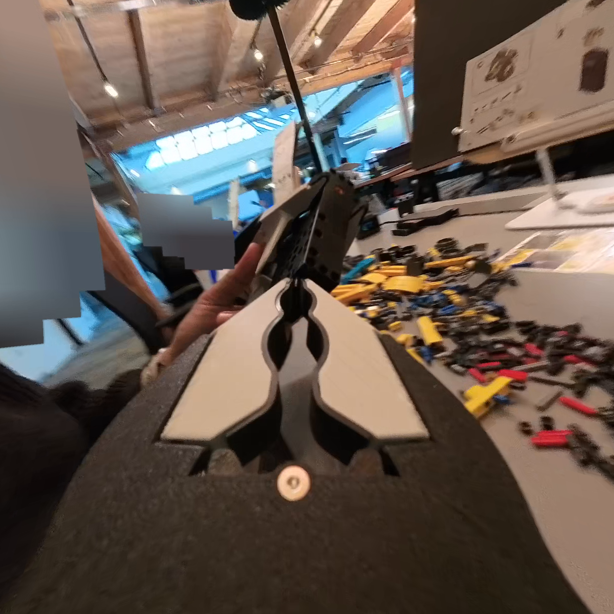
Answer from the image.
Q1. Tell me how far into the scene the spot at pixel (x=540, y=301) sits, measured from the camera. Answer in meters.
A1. Somewhere near 0.280m.

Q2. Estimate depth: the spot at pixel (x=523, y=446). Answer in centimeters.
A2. About 16.5cm.

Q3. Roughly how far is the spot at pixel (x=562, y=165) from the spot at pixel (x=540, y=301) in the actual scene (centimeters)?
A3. Straight line: 206.9cm.

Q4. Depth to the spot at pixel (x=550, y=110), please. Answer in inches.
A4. The spot at pixel (x=550, y=110) sits about 13.9in away.

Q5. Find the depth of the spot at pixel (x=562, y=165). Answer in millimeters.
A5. Around 1677mm.

